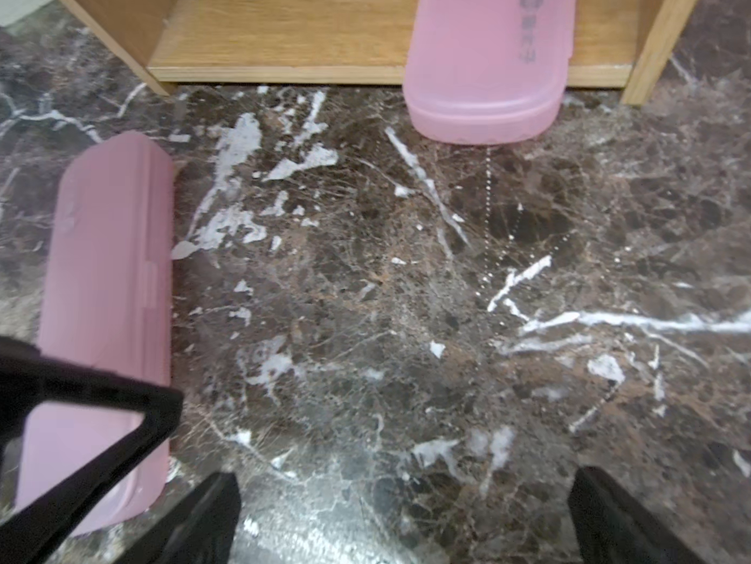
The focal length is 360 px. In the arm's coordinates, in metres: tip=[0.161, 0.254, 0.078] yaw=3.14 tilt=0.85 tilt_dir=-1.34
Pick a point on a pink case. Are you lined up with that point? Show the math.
Pink case: pixel (493, 32)
Spot straight below the gripper: (438, 469)
Gap right in the image: about 0.039 m
Gap up in the image: about 0.178 m
Image right, in the arm's axes = (cos(yaw), sin(yaw)) = (cos(3.14), sin(3.14)) = (-1.000, 0.002)
Image up, in the arm's axes = (-sin(yaw), cos(yaw)) = (-0.002, -1.000)
Move = gap right * image right + gap up * image up = 0.039 * (-1.000, 0.002) + 0.178 * (-0.002, -1.000) = (-0.039, -0.178) m
New position = tip + move = (0.161, 0.254) + (-0.039, -0.178) = (0.122, 0.076) m
Length of the move = sqrt((-0.039)^2 + (-0.178)^2) = 0.182 m
Lined up (within 0.02 m)? 0.182 >= 0.02, so no
